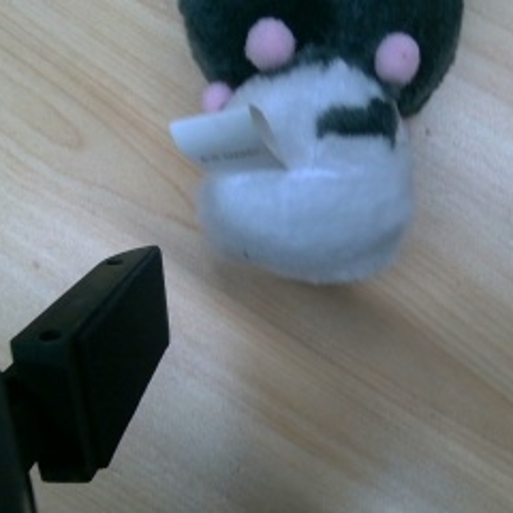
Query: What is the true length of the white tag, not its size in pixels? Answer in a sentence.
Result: The true length of the white tag, not its pixel size, is 1.9 centimeters.
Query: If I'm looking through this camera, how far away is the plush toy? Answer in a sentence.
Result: The plush toy is at a depth of 9.9 centimeters.
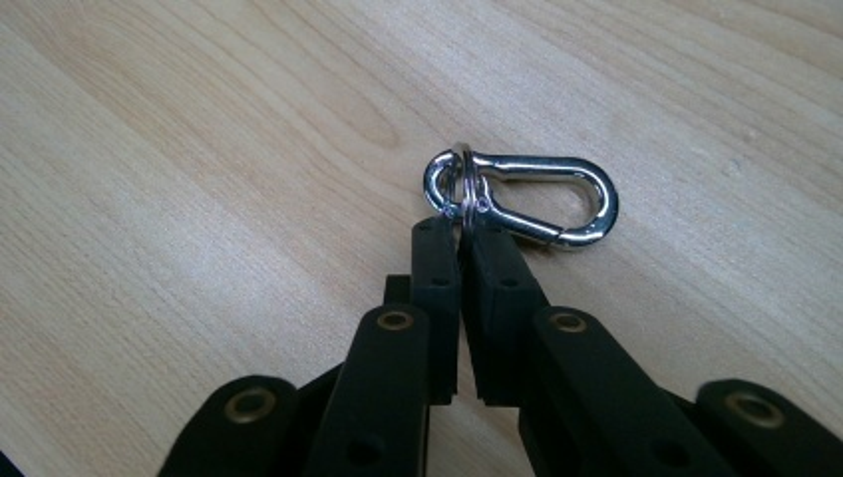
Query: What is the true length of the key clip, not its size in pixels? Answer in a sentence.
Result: The true length of the key clip, not its pixel size, is 4.8 centimeters.
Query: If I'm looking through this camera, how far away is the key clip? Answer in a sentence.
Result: The key clip is at a depth of 9.8 centimeters.
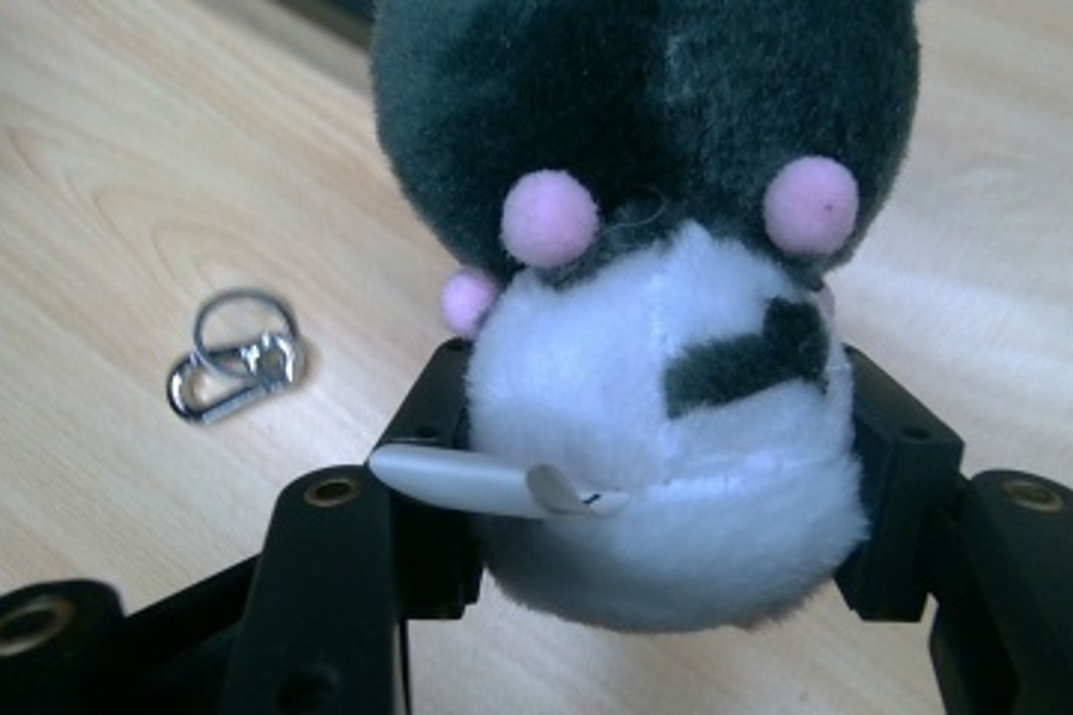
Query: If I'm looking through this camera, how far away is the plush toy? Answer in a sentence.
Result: The plush toy is at a depth of 6.4 centimeters.
